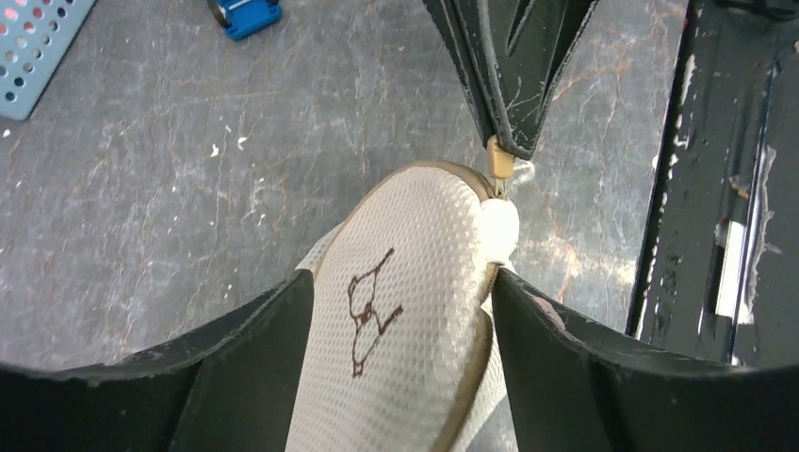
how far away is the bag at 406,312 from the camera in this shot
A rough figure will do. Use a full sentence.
From the lens, the bag at 406,312 is about 147 millimetres away.
